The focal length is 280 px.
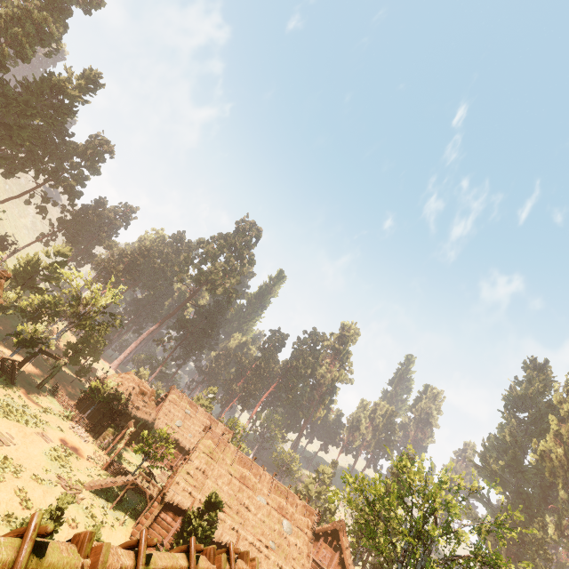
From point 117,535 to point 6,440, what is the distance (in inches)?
391

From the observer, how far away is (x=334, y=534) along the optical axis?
1276 inches

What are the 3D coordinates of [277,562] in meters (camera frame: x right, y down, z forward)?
(-0.48, 19.99, 20.47)

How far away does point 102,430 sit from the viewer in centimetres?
3209

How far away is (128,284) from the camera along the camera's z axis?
78750 millimetres

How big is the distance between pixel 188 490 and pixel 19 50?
57.8m

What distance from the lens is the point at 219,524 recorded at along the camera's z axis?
2041 cm

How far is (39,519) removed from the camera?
13.2 feet

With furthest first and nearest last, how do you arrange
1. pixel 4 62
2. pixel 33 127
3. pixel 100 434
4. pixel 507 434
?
1. pixel 507 434
2. pixel 33 127
3. pixel 4 62
4. pixel 100 434

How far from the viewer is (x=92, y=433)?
30609mm

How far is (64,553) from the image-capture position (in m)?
4.34

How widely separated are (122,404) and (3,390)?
10.8 meters

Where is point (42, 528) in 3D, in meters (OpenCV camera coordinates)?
(-3.39, 3.41, 3.98)

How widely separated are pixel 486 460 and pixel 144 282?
322 ft

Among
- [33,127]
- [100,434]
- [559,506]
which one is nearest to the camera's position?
[100,434]

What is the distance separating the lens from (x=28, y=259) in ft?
134

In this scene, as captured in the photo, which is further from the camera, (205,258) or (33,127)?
(205,258)

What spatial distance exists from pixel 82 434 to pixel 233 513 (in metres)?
17.7

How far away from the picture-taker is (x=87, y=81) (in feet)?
155

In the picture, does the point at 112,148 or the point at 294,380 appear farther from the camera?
the point at 294,380

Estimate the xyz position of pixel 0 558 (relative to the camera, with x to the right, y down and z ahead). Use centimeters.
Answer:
(-362, 349, 362)

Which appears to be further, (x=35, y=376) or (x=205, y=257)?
(x=205, y=257)

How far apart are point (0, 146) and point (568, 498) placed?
122 meters
